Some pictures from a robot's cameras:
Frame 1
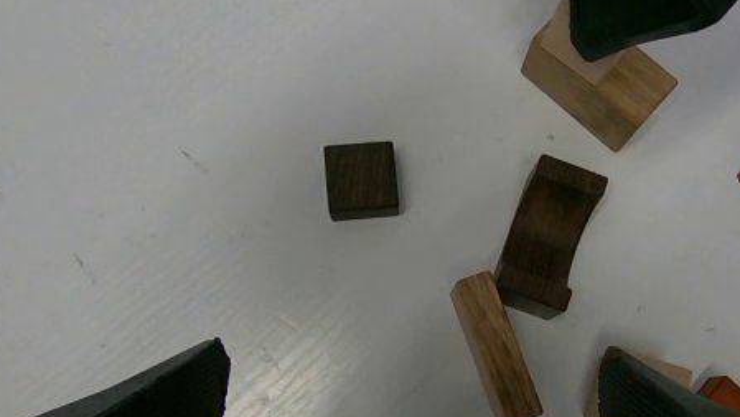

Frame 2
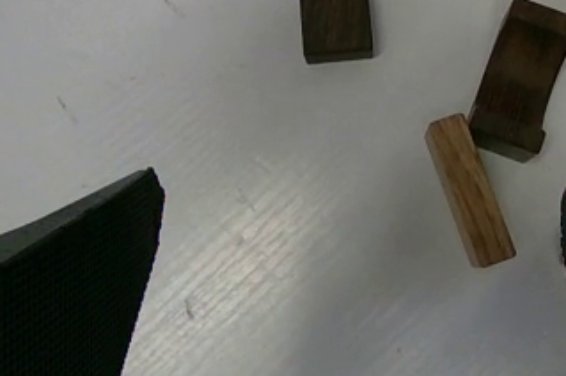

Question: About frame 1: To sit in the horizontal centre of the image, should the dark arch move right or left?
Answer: Left

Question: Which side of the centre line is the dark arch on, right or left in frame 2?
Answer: Right

